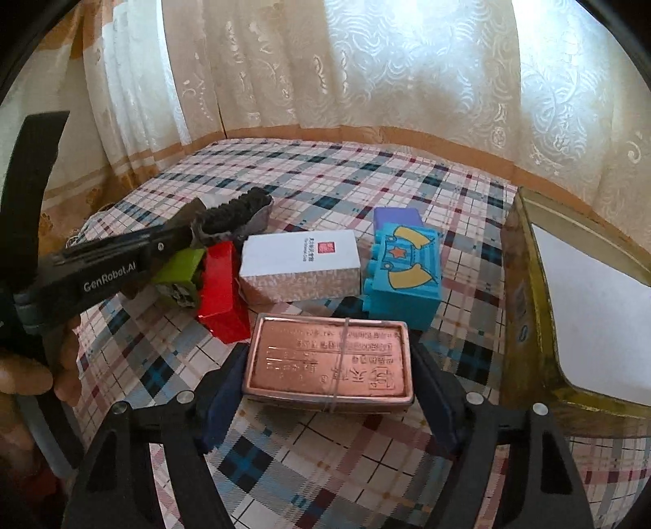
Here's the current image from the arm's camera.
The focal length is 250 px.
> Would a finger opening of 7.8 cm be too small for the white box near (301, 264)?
no
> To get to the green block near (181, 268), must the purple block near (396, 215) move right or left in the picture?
left
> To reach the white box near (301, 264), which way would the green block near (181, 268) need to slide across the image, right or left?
right
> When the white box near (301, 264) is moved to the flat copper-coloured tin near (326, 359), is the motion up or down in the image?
down
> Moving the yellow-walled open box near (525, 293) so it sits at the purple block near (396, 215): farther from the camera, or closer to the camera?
farther
